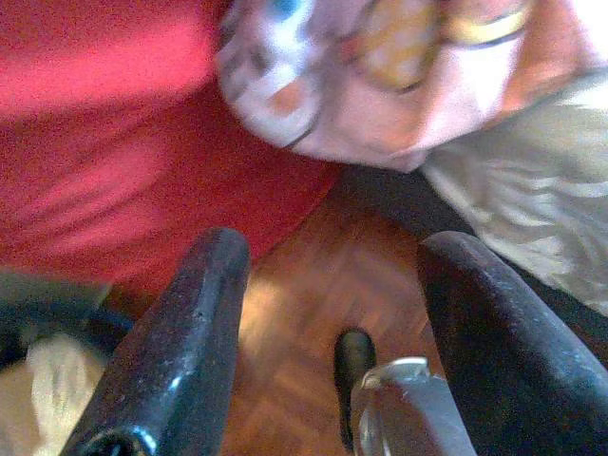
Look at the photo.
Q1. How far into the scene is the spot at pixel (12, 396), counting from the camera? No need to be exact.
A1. 52 cm.

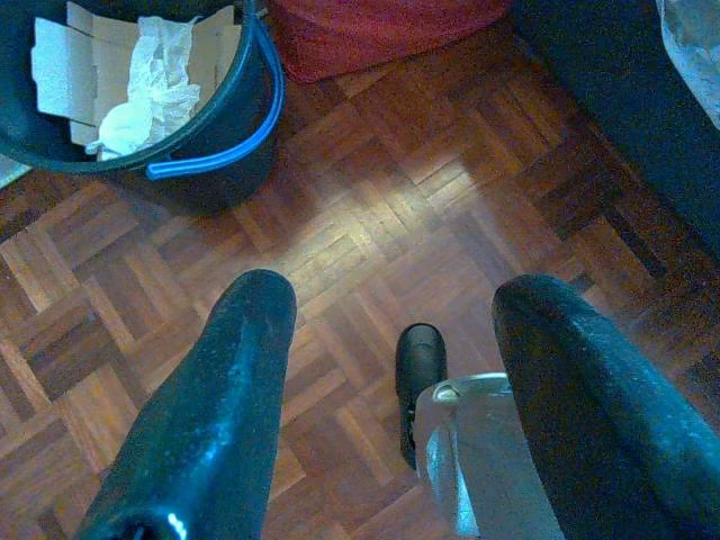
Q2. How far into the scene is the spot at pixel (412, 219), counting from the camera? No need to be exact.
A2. 68 cm.

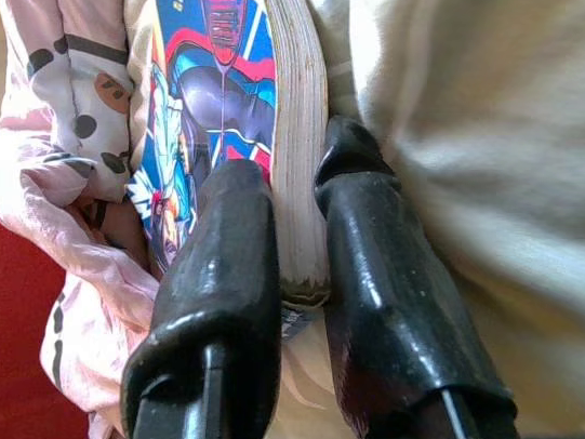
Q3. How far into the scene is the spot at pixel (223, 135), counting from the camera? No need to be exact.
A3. 14 cm.

